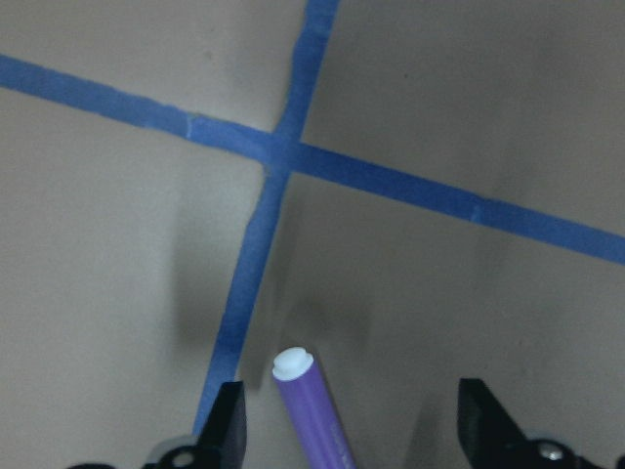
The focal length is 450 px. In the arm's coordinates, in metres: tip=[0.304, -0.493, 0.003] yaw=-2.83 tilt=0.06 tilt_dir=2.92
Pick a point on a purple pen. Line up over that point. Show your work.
Purple pen: at (313, 414)
Spot straight below the gripper: (346, 383)
Gap right in the picture ≈ -0.013 m
Gap up in the picture ≈ -0.007 m
Picture right, in the arm's axes = (cos(yaw), sin(yaw)) = (cos(-2.83), sin(-2.83)) = (-0.952, -0.307)
Picture up, in the arm's axes = (-sin(yaw), cos(yaw)) = (0.307, -0.952)
Move = gap right · picture right + gap up · picture up = -0.013 · (-0.952, -0.307) + (-0.007) · (0.307, -0.952) = (0.010, 0.011) m
Goal = tip + move = (0.304, -0.493) + (0.010, 0.011) = (0.314, -0.482) m
Length of the move = √(0.010² + 0.011²) = 0.015 m
Lined up before moving (within 0.02 m)? 0.015 < 0.02, so yes
